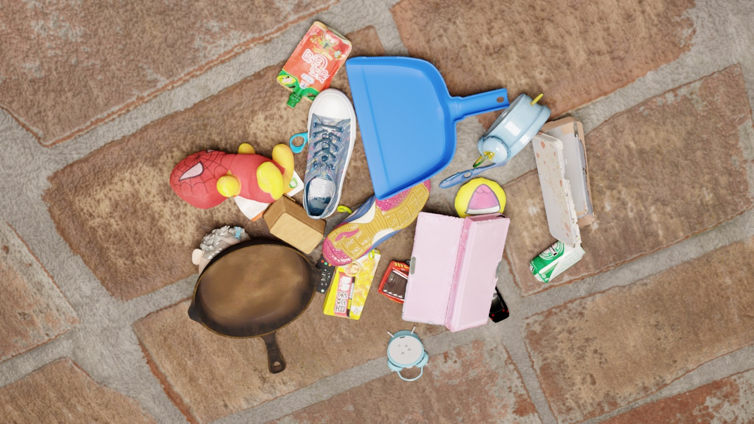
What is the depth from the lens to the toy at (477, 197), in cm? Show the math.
Edges: (455, 197), (506, 197)
Physical size across the view: about 9.6 cm
Size in pixels = 506 - 455 = 51 px
Focal length: about 540 px
Depth = focal length * physical size / size in pixels = 540 * 9.6 / 51 = 101.6 cm
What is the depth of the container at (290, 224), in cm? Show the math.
Edges: (268, 206), (320, 242)
Physical size across the view: about 11.6 cm
Size in pixels = sqrt((320 - 268)^2 + (242 - 206)^2) = 63 px
Depth = focal length * physical size / size in pixels = 540 * 11.6 / 63 = 99.4 cm
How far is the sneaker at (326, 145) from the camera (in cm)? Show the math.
Edges: (333, 88), (325, 218)
Physical size across the view: about 22.6 cm
Size in pixels = sqrt((333 - 325)^2 + (218 - 88)^2) = 130 px
Depth = focal length * physical size / size in pixels = 540 * 22.6 / 130 = 93.9 cm
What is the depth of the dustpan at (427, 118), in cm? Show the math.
Edges: (353, 104), (509, 104)
Physical size across the view: about 26.8 cm
Size in pixels = 509 - 353 = 156 px
Depth = focal length * physical size / size in pixels = 540 * 26.8 / 156 = 92.8 cm
